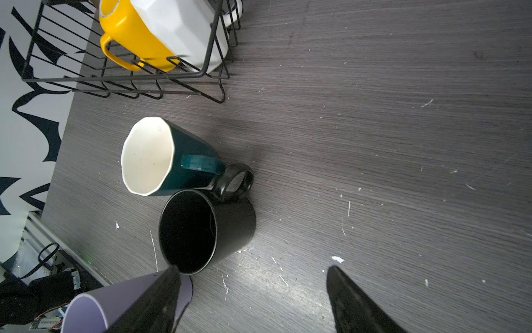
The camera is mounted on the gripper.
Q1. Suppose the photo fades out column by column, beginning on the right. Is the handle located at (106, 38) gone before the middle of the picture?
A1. no

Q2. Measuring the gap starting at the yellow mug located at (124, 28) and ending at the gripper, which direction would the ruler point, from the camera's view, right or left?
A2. right

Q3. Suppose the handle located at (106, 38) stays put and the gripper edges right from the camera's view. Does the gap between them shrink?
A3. no

